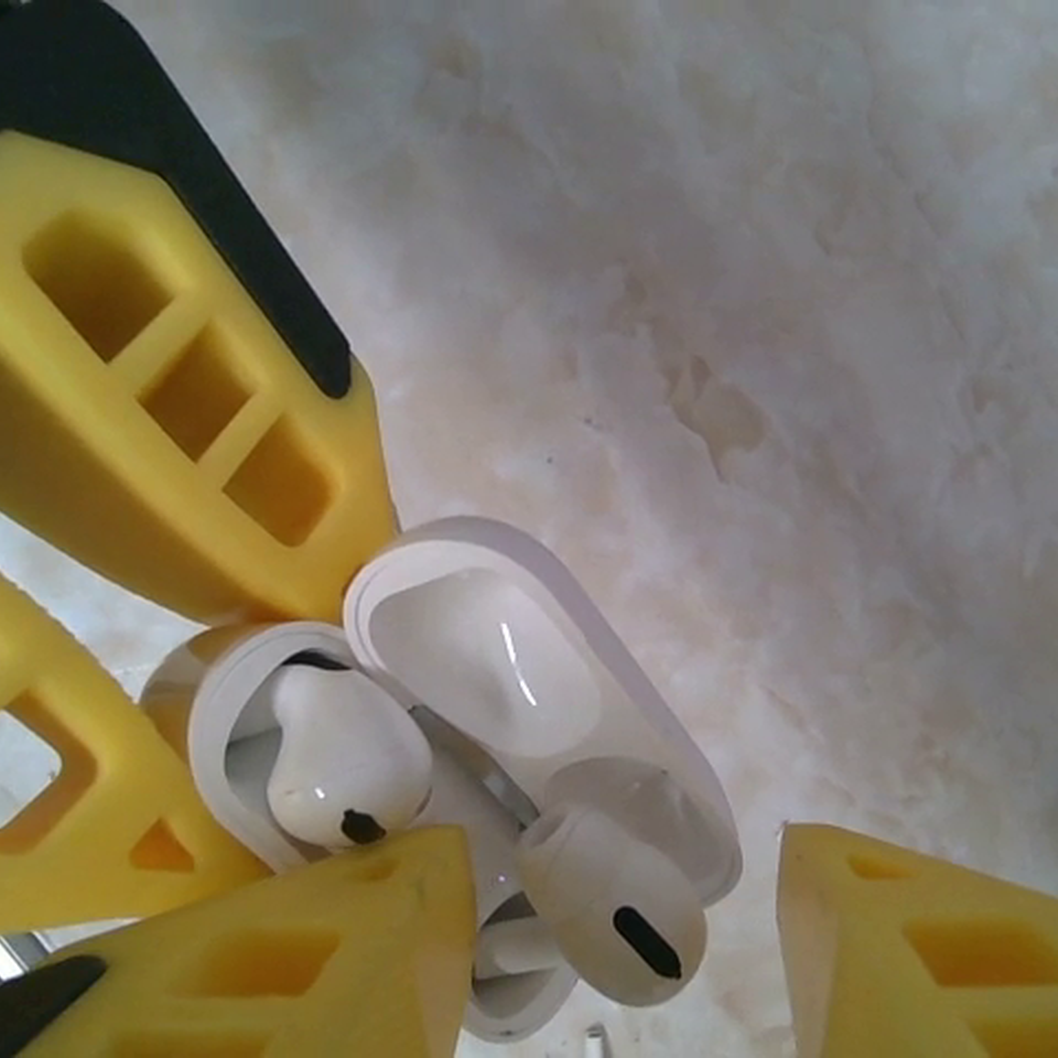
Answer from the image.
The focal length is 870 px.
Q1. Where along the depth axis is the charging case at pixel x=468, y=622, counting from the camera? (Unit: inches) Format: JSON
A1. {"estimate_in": 3.4}

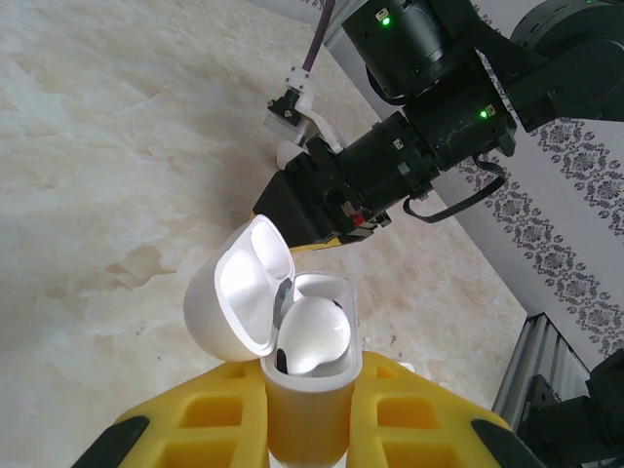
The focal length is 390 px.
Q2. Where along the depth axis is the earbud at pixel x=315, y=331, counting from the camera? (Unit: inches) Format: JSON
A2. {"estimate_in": 3.1}

